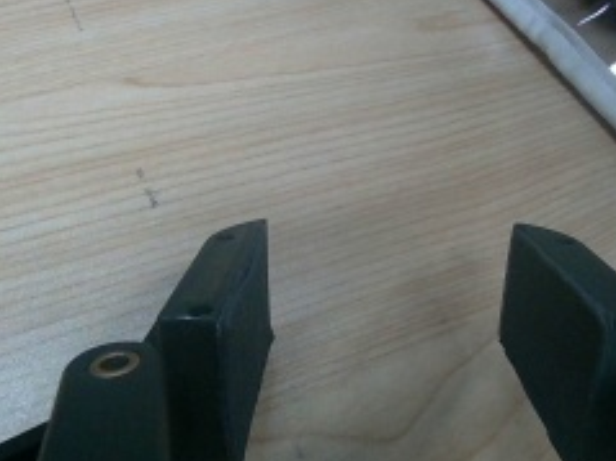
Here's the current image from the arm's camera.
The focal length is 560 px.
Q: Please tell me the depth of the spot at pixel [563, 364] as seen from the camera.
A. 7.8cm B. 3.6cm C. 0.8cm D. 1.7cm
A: A.
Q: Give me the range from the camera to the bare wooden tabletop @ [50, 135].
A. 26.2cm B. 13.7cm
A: B.
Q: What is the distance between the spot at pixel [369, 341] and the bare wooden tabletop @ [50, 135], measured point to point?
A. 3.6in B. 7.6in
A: A.
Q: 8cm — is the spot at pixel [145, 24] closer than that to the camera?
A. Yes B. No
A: B.
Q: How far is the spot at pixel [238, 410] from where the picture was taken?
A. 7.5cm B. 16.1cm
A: A.
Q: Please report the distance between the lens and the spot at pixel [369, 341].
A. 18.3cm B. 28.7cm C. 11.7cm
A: C.
